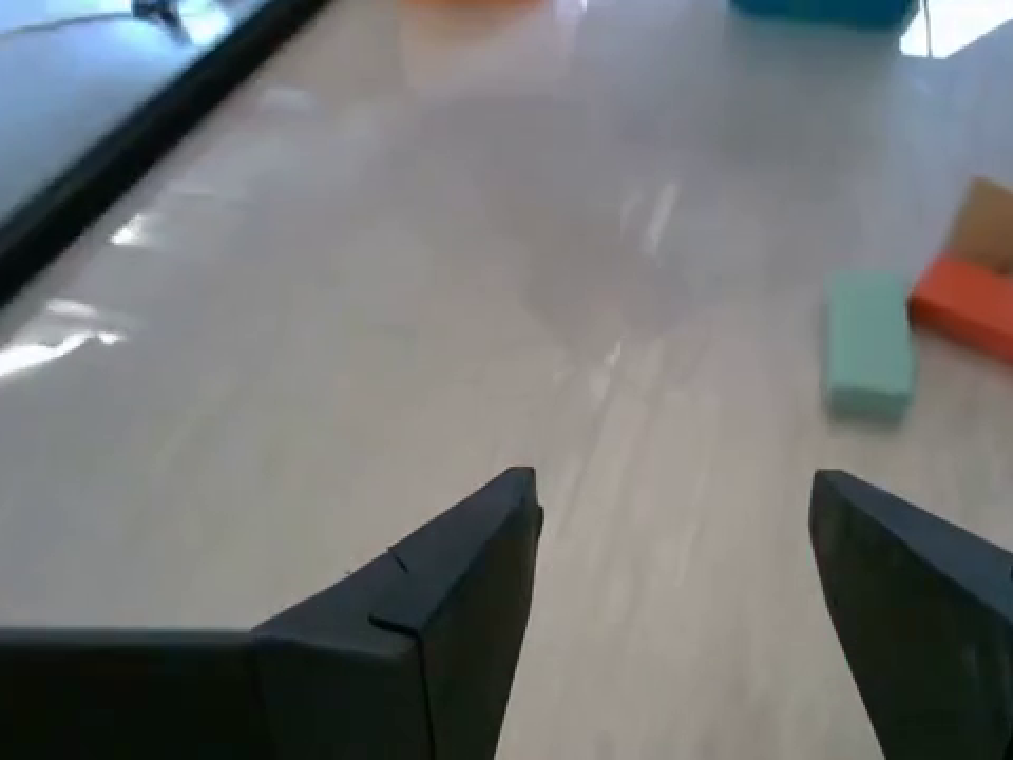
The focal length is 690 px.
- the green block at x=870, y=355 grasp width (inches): 1.2
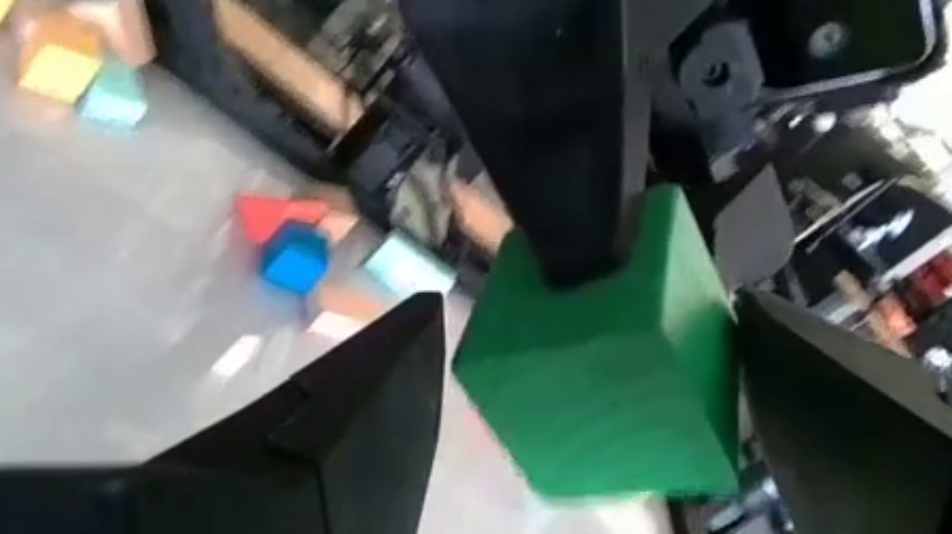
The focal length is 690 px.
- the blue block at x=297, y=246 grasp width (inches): 1.5
